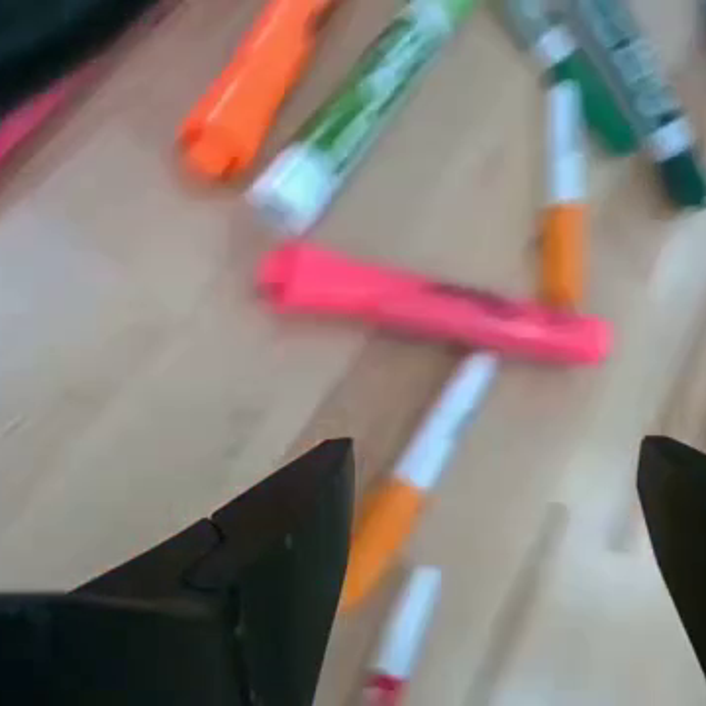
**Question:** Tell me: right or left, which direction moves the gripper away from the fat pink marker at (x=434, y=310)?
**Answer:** right

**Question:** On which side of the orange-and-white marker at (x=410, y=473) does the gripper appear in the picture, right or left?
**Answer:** right

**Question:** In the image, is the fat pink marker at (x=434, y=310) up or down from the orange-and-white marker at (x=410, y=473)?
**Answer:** up

